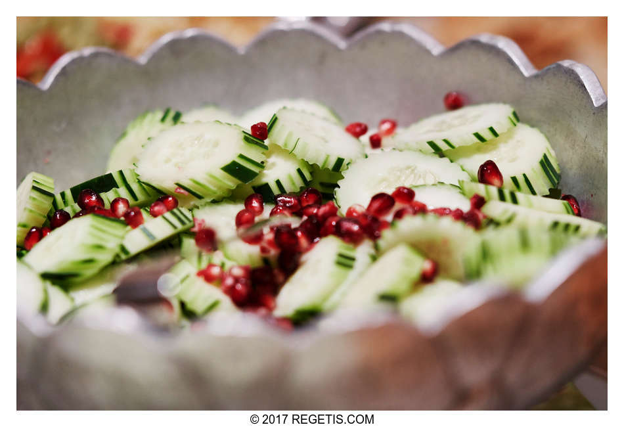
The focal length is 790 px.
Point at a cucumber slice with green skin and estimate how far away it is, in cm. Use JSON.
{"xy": [393, 175], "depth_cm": 30.6}
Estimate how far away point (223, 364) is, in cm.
23.4
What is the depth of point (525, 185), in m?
0.310
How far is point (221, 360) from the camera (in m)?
0.234
